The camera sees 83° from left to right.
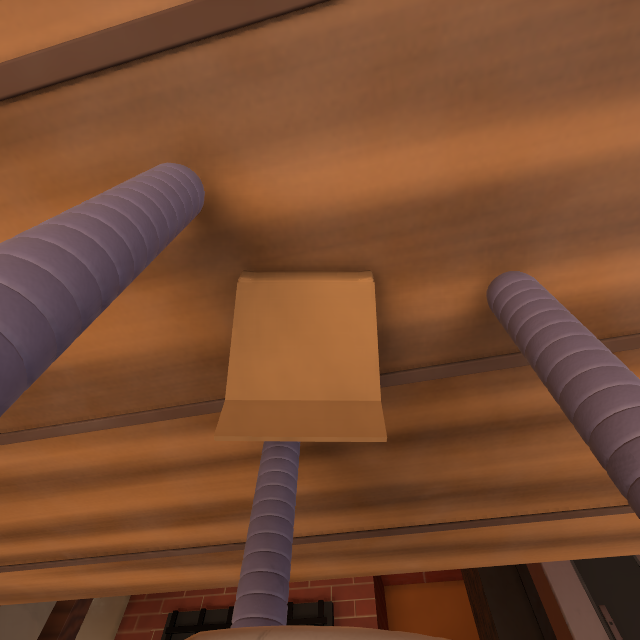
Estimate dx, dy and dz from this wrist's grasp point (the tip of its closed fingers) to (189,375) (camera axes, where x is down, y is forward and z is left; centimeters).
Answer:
(2.8, 2.8, 6.3)

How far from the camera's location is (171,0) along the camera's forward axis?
0.095 m

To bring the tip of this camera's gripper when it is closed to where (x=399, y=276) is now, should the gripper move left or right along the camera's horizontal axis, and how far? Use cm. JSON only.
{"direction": "right", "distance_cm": 2.8}

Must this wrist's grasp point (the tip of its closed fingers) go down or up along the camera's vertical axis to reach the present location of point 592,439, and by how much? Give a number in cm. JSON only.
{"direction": "down", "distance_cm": 2.7}

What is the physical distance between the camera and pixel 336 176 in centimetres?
11.8

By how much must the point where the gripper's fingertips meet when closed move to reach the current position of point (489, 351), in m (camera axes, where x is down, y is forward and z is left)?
(0.015, 0.017, -0.072)

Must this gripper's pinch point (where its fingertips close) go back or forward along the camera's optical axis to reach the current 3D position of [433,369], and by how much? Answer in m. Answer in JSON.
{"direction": "forward", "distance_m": 0.021}

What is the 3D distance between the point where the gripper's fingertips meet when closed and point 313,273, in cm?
1.8

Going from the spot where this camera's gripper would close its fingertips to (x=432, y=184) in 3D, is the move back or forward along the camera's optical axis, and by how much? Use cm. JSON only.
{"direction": "back", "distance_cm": 2.2}

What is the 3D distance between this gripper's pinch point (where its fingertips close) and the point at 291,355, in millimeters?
27

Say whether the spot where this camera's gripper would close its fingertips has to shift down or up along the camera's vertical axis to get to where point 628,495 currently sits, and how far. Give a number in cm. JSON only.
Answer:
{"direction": "down", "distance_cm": 3.4}

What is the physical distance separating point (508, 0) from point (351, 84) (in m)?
0.044

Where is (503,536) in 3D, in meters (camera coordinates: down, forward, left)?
(0.149, 0.248, -0.126)

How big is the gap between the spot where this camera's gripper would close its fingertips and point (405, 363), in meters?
0.047

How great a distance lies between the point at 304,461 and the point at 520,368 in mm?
123

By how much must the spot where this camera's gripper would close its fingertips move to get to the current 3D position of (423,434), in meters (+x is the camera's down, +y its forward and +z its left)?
(0.062, 0.049, -0.052)

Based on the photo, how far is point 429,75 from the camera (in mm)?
103

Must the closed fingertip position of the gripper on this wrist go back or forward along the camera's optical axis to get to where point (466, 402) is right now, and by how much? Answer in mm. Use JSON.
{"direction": "forward", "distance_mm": 35}

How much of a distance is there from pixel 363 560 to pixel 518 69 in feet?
0.998

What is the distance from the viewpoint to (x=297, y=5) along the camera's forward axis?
3.67 inches
